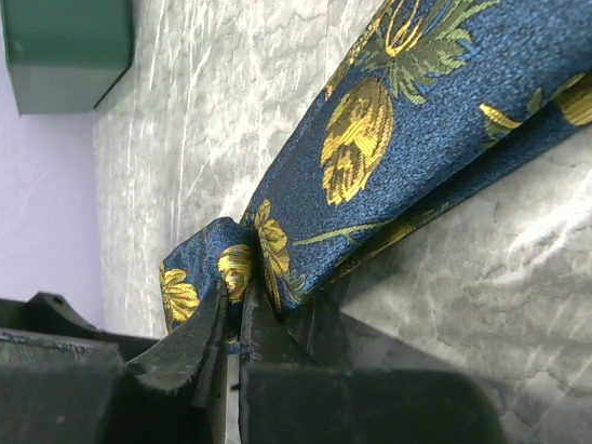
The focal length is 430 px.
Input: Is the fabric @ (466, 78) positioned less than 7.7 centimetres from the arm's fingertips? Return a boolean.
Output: False
